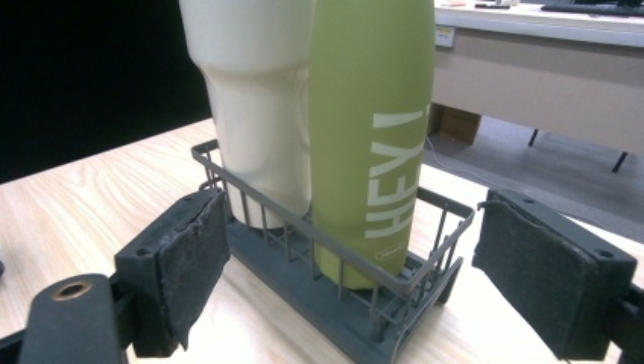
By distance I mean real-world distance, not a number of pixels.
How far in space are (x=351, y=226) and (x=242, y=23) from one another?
0.442ft

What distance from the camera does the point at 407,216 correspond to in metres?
0.206

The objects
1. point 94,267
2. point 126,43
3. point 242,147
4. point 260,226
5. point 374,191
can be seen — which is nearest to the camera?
point 374,191

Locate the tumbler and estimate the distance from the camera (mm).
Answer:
(258,97), 221 mm

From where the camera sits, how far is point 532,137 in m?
1.988

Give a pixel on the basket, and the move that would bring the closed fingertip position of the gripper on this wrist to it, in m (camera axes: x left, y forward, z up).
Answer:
(342, 257), offset (-0.004, 0.086, -0.039)

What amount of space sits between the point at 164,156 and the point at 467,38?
4.600 feet

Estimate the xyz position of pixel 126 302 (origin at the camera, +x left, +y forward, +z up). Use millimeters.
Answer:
(37, 63, -23)

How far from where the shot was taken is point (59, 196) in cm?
41.2

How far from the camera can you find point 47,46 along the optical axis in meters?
0.575

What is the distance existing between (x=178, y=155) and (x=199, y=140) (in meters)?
0.054

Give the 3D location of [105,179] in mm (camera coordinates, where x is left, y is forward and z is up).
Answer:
(291, 442, 3)

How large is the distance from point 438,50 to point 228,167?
153.4 centimetres

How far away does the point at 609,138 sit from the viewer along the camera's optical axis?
1259mm

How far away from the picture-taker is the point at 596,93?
1.224 meters

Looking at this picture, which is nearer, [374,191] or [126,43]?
[374,191]

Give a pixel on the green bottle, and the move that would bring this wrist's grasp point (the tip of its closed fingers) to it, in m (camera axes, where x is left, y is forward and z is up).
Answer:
(372, 114), offset (-0.016, 0.050, 0.040)

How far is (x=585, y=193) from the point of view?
157.3cm

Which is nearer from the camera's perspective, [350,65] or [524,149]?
[350,65]

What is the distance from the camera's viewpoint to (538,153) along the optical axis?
1901mm
